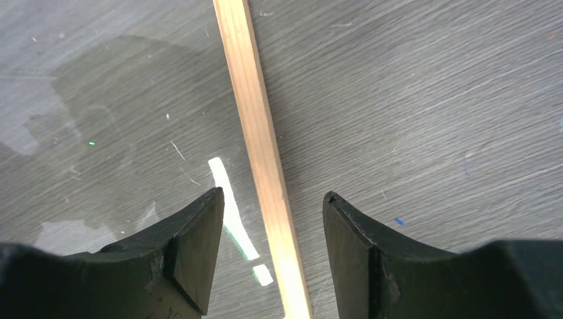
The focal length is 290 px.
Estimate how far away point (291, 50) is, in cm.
18.3
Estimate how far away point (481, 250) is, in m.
0.040
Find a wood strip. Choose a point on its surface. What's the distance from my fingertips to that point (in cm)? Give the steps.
Where the fingertips would meet: at (272, 198), depth ~ 14.9 cm
Wood strip: at (257, 119), depth ~ 18.1 cm
Forward = object depth - fingertip depth = 18.1 - 14.9 = 3.2 cm
Right of the fingertips ~ -1.0 cm
Down from the fingertips ~ -4.6 cm
Distance = sqrt(forward**2 + right**2 + down**2) = sqrt(3.2**2 + (-1.0)**2 + (-4.6)**2) = 5.7 cm
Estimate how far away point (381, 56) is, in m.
0.178
